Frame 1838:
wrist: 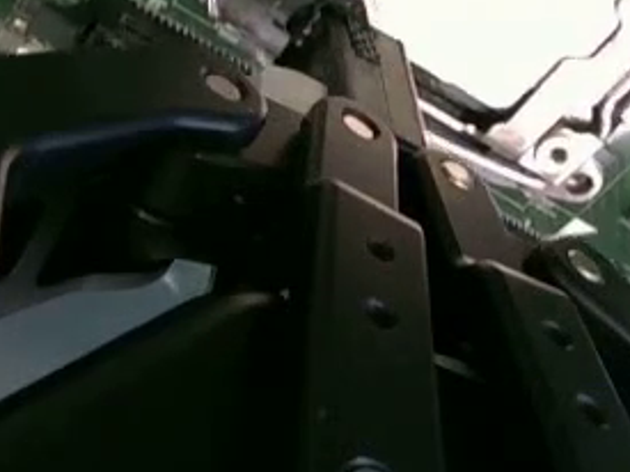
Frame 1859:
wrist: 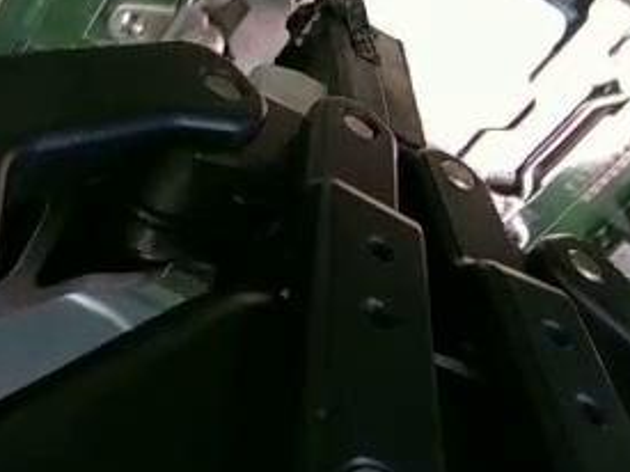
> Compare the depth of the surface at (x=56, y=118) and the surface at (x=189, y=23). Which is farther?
surface at (x=189, y=23)
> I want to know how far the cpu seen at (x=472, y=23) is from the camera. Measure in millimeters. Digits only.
165
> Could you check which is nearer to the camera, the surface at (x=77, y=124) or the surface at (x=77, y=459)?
surface at (x=77, y=459)
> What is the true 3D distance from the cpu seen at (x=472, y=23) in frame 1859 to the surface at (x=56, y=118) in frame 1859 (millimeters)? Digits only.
95
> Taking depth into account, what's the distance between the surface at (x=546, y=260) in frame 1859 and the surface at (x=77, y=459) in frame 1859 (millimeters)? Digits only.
74
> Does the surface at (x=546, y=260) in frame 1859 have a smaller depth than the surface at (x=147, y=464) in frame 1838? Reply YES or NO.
NO
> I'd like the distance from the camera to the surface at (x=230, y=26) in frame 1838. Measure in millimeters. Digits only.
167
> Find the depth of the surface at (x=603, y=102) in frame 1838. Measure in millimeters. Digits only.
175
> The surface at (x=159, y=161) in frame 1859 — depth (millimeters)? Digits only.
109
